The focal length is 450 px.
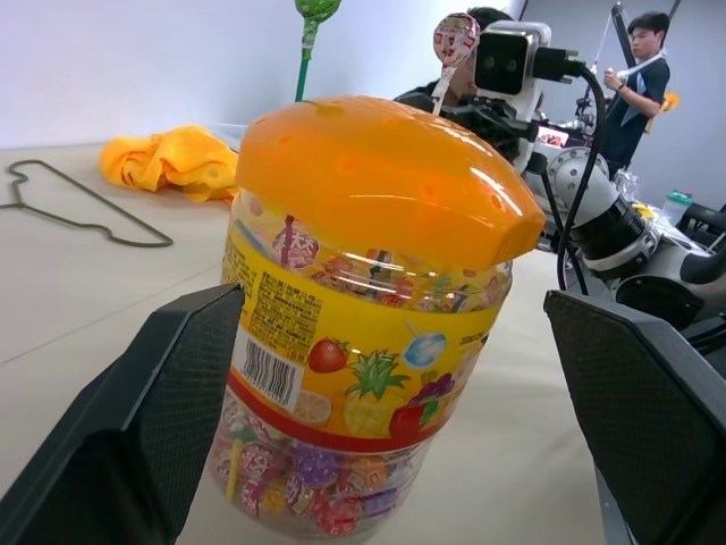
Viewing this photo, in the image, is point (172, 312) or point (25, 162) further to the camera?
point (25, 162)

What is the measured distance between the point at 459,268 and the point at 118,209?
1.611 ft

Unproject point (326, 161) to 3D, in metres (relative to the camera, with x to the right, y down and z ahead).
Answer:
(-0.012, -0.039, 0.154)

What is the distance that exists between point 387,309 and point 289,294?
0.119 feet

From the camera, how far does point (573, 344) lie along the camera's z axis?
91mm

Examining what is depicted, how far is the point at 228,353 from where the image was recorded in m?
0.092

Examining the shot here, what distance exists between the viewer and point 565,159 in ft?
1.254

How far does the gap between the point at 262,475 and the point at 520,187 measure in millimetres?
174

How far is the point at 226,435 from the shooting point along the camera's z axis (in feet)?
0.713

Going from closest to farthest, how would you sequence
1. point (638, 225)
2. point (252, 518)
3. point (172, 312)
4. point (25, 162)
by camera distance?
point (172, 312) → point (252, 518) → point (638, 225) → point (25, 162)

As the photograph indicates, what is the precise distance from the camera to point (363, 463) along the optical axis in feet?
0.681

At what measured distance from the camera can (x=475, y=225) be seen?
0.150m

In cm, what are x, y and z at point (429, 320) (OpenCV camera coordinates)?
(2.6, 1.8, 16.9)

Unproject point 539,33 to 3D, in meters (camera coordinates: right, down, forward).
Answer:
(0.126, -0.169, 0.312)

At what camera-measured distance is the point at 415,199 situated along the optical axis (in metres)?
0.148

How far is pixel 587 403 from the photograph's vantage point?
0.084m

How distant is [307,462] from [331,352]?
6.5 centimetres

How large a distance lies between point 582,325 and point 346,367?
0.103 metres

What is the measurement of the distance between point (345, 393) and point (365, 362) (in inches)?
0.68

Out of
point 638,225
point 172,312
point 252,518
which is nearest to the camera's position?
point 172,312

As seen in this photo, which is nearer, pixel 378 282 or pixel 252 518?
pixel 378 282

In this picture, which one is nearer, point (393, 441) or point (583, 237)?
point (393, 441)

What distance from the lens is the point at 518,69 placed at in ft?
1.014
